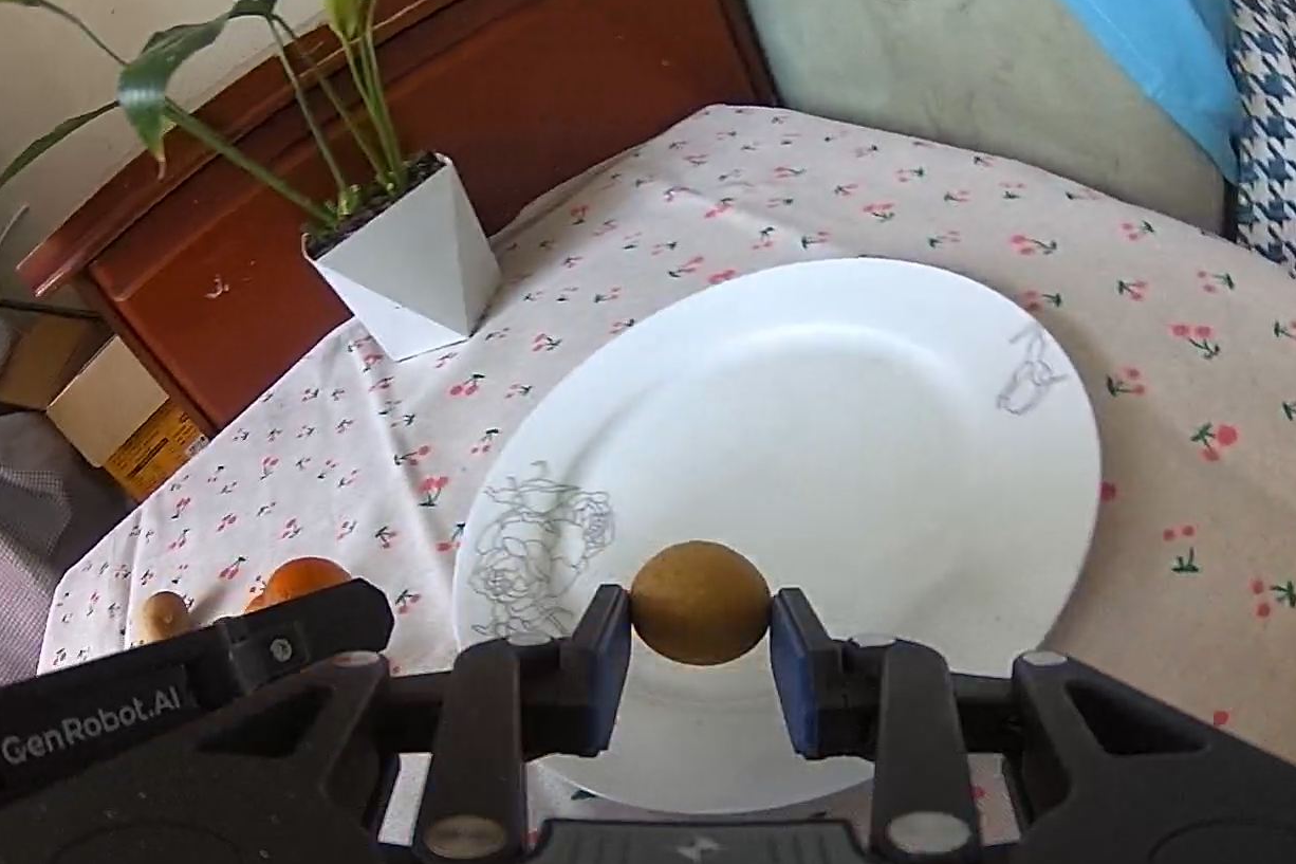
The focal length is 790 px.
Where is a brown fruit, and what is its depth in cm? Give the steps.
Location: (697, 599)
Edge pixels: (700, 541), (700, 664)
Apparent span = 664 - 541 = 123 px
Actual span: about 2.3 cm
Depth = focal length * actual span / apparent span = 790 * 2.3 / 123 = 14.8 cm
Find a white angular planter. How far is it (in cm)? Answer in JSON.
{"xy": [415, 274], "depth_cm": 37.5}
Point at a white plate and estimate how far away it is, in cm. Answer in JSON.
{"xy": [873, 427], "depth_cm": 24.2}
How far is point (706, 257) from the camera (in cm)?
36.5
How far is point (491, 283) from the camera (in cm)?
42.5
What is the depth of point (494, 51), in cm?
42.2
